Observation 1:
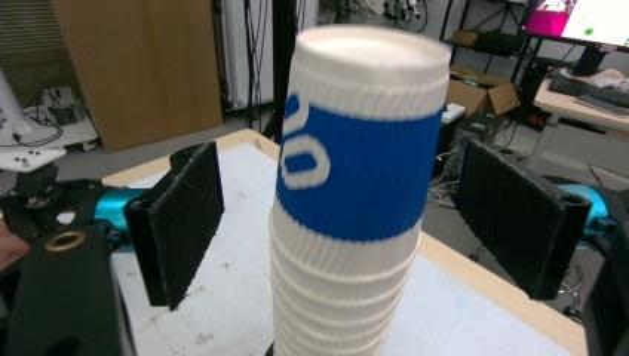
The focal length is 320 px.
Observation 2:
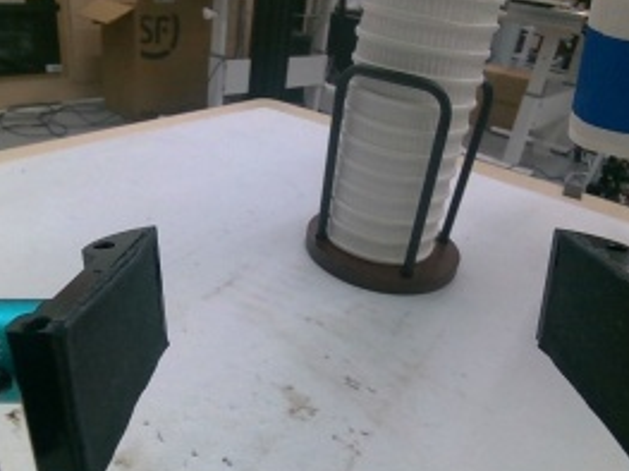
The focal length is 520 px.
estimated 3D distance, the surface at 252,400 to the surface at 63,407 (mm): 170
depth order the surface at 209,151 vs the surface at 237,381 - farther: surface at 209,151
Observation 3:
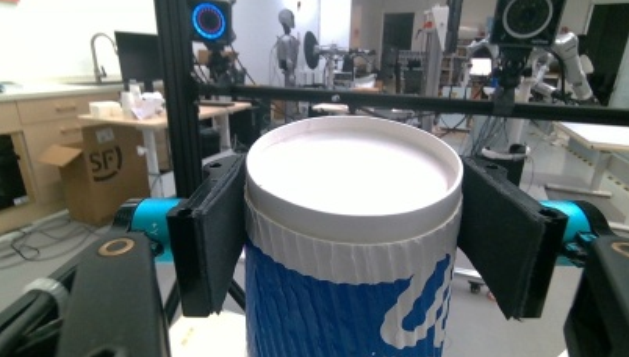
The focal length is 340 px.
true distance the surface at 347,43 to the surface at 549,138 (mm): 3253
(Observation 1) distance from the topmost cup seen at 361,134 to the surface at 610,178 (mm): 2553
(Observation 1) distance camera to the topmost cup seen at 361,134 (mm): 108
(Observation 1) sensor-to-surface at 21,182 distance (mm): 365
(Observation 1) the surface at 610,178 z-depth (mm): 1939
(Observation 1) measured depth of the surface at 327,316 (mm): 154
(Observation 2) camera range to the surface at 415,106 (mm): 290
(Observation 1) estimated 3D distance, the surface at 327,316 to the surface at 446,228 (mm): 1754
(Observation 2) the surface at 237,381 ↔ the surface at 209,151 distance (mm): 313
